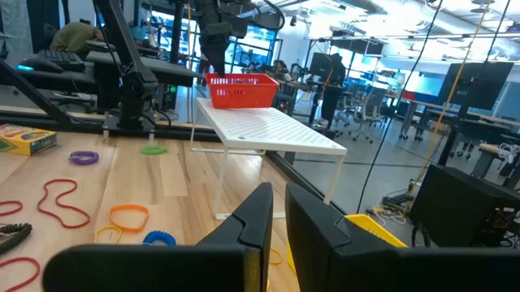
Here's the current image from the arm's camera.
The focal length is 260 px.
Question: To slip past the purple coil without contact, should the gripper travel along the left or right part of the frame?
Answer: right

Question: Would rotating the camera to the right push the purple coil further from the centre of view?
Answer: yes

